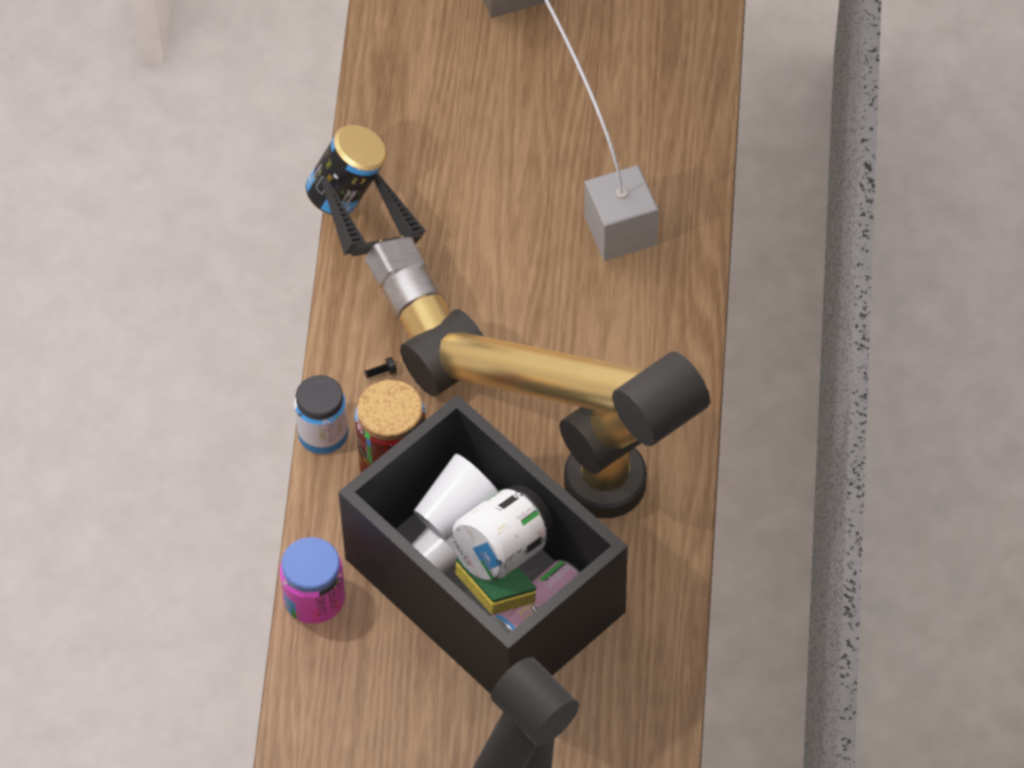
Question: From where this photo was taken, how far away is the bolt seen at (382,368)?
(a) 4.99 meters
(b) 10.59 meters
Answer: (a) 4.99 meters

Question: Point (363,140) is how far from the camera?
(a) 5.03 meters
(b) 2.35 meters
(c) 10.77 meters
(d) 1.10 meters
Answer: (a) 5.03 meters

Question: Report the point-to-point distance between the cup seen at (453,496) and point (595,596).
(a) 0.22 meters
(b) 0.37 meters
(c) 0.63 meters
(d) 0.13 meters
Answer: (a) 0.22 meters

Question: From the camera, how far is the cup seen at (453,496)?
(a) 4.75 meters
(b) 3.09 meters
Answer: (a) 4.75 meters

Question: Depth estimate for the jar seen at (321,414), please.
(a) 10.44 meters
(b) 2.26 meters
(c) 22.46 meters
(d) 4.86 meters
Answer: (d) 4.86 meters

